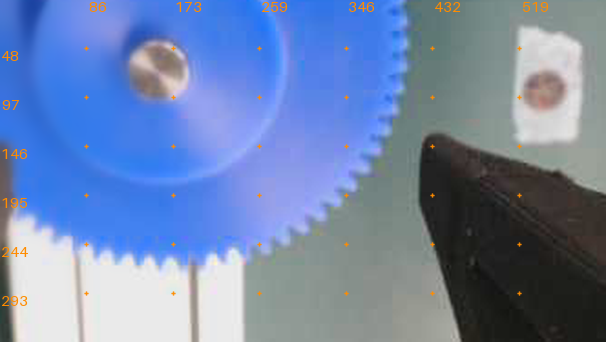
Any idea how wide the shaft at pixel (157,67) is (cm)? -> I'd put it at 1 cm.
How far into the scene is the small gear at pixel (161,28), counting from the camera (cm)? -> That's 23 cm.
